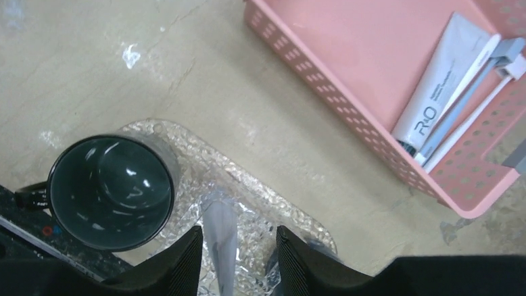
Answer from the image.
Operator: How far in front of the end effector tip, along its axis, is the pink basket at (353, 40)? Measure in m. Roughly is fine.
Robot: Projected onto the approach axis, the distance from the fingertips to the pink basket at (353, 40) comes to 0.22 metres.
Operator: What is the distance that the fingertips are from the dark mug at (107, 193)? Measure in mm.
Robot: Measured from the fingertips, the dark mug at (107, 193) is 195 millimetres away.
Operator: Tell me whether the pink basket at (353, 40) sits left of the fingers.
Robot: no
